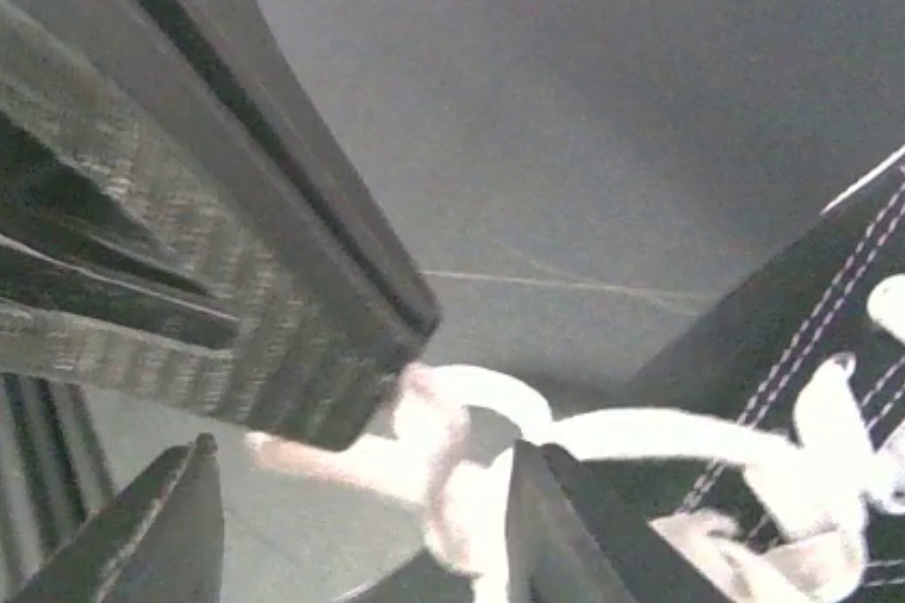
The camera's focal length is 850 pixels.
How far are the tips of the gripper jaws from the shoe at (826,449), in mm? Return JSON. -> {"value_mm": 76}
